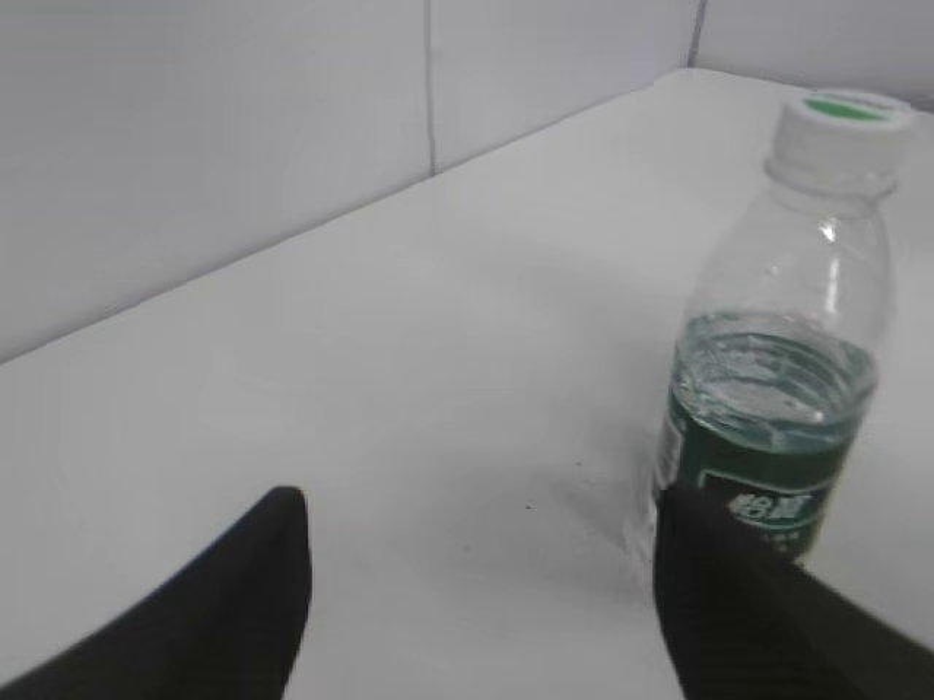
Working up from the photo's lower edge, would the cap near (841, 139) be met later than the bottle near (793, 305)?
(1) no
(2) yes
2
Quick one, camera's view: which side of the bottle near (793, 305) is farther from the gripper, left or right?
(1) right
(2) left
1
